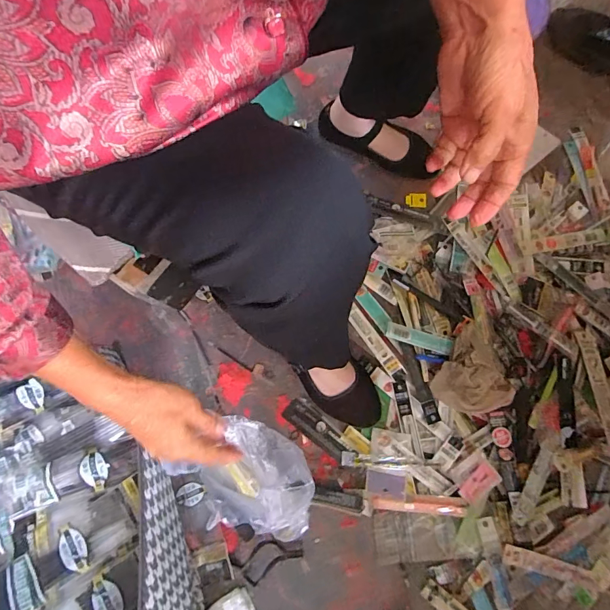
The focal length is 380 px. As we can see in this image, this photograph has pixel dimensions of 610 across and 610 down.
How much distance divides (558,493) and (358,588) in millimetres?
337

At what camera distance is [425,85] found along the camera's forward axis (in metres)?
0.539

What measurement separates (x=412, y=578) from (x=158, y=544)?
1.200 feet

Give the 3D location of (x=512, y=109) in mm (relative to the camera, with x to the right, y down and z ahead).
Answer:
(132, -124, 224)

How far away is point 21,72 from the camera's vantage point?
142 millimetres

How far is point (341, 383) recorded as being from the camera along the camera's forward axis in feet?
1.894

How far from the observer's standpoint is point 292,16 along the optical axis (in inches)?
7.83

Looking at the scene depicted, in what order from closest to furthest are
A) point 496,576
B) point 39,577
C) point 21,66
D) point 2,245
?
point 21,66, point 2,245, point 39,577, point 496,576

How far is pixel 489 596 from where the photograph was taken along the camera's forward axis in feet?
1.832

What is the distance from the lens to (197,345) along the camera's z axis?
647 millimetres

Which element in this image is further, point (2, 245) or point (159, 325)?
point (159, 325)

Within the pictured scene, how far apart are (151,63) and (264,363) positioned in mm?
507

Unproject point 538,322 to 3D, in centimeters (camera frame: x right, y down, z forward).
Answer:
(38.2, 2.8, 59.2)

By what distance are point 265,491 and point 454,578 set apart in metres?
0.332

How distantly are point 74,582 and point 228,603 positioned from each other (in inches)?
7.91

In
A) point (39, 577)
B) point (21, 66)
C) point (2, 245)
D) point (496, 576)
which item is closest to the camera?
point (21, 66)

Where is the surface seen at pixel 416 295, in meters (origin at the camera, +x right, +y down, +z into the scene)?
(0.192, -0.017, 0.630)

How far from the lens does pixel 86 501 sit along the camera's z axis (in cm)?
52.8

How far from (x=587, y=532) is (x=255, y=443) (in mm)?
533

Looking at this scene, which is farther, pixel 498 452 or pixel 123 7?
pixel 498 452

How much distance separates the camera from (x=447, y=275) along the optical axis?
2.088 ft

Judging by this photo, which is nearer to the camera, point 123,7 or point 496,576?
point 123,7

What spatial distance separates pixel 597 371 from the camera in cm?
59.4
